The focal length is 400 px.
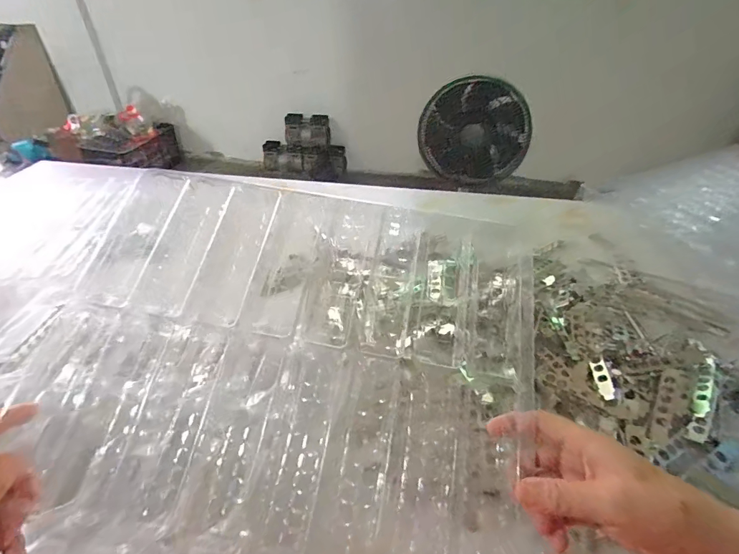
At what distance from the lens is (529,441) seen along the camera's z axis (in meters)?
0.353

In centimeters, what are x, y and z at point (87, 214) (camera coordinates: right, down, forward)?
(-71.0, -15.7, 100.2)

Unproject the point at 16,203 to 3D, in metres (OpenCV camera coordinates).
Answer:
(-0.898, -0.187, 1.015)

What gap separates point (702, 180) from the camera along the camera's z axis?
82.5cm

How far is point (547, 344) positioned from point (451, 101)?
3.346ft

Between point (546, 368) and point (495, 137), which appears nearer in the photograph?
point (546, 368)

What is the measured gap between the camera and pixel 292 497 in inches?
13.10

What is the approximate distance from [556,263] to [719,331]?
273 millimetres

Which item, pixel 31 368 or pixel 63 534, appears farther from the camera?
pixel 31 368

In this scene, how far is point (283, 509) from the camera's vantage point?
0.326 metres

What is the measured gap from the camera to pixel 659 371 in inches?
22.10

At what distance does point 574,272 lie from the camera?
75.7cm

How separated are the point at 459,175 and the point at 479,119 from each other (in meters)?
0.219

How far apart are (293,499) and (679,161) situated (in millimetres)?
987

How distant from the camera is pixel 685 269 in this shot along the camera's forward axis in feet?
2.595

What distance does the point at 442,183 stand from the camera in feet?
5.124

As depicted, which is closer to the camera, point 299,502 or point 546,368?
point 299,502

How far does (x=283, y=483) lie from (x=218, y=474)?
58 mm

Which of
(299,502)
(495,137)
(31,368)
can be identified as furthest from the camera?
(495,137)

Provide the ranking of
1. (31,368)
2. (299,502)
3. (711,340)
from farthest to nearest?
(711,340)
(31,368)
(299,502)

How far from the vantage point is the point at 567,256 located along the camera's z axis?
0.791 meters

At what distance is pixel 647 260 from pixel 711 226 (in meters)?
0.177

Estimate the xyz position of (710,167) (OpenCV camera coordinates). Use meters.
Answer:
(0.663, -0.214, 0.775)
